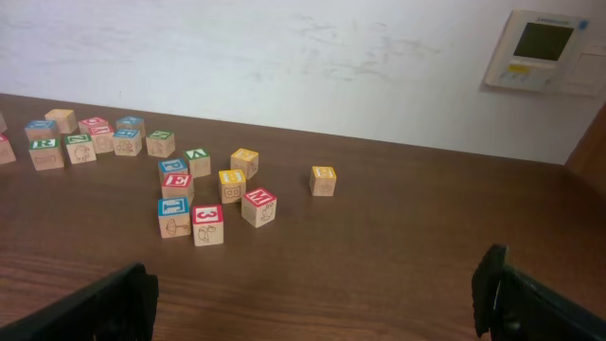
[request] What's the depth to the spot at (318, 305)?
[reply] About 28.3 cm
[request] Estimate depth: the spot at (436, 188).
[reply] About 49.3 cm
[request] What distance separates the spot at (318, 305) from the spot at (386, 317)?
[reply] About 6.3 cm
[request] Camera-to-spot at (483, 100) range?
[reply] About 58.3 cm
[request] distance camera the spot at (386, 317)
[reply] About 28.0 cm
